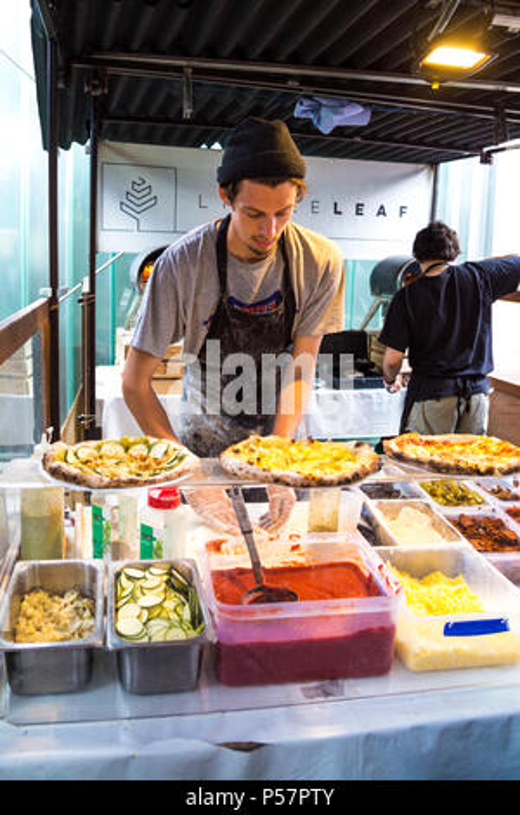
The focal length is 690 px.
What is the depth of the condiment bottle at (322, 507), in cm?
185.0
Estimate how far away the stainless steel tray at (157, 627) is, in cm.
129.3
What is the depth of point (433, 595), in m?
1.572
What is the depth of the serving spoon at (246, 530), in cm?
146.5
